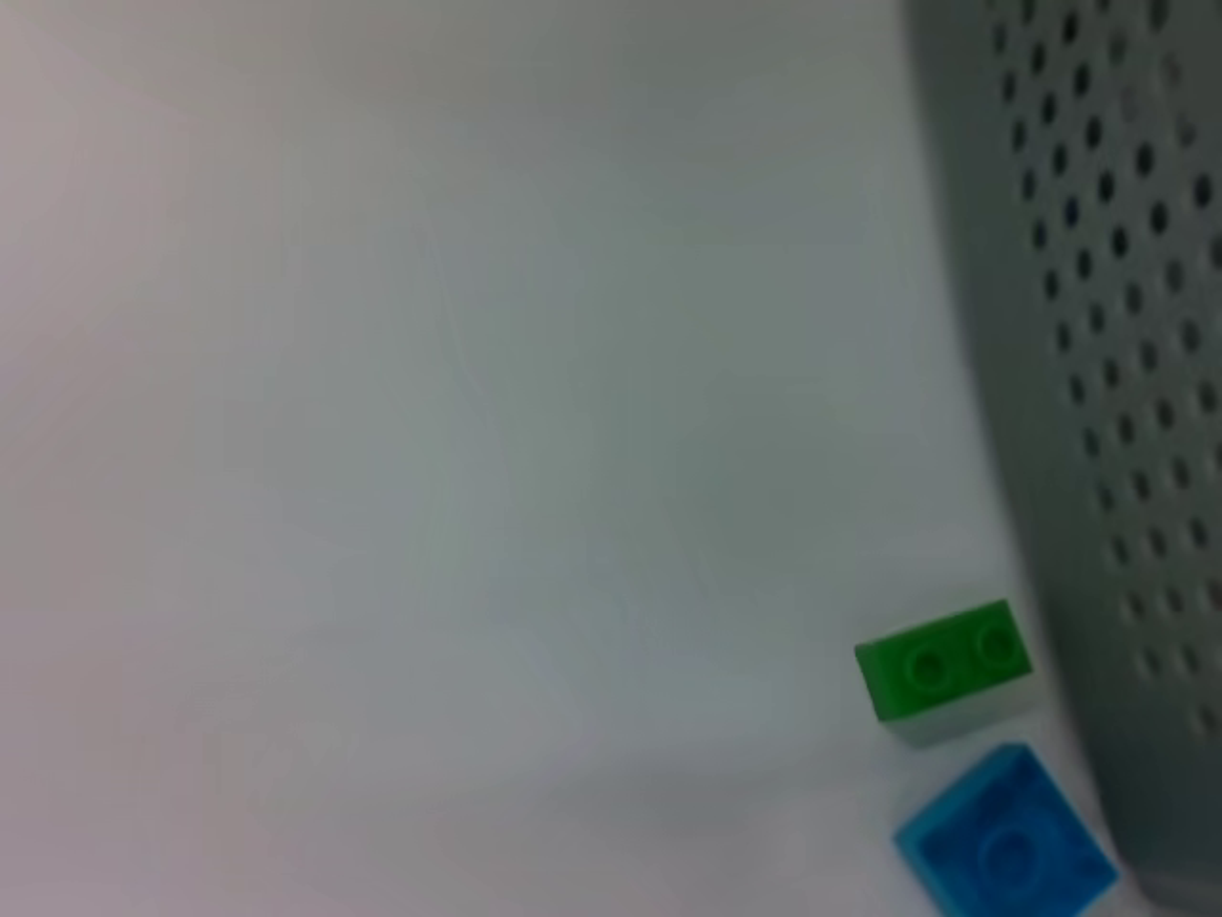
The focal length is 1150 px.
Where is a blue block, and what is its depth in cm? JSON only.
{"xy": [999, 849], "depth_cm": 22.9}
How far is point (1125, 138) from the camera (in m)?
0.195
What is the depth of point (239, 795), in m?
0.206
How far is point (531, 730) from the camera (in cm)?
22.0
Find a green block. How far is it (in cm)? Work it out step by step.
Position in the image: (951, 658)
Opposite edges: (868, 685), (1020, 635)
Apparent size = √((1020 − 868)² + (685 − 635)²) = 160 px
Real size ≈ 3.2 cm
Depth = focal length × real size / apparent size = 1150 × 3.2 / 160 = 23.0 cm
